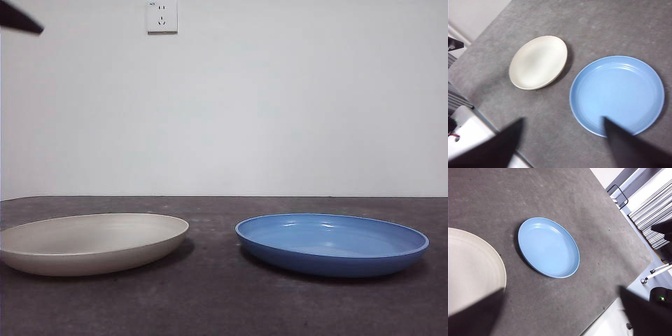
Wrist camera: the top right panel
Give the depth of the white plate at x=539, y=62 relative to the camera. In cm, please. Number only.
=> 51.5
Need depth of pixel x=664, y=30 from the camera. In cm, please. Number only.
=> 40.5
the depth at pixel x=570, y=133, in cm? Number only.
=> 36.9
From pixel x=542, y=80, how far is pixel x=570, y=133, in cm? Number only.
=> 17.8
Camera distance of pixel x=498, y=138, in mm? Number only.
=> 88
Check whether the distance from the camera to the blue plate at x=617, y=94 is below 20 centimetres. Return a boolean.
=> False
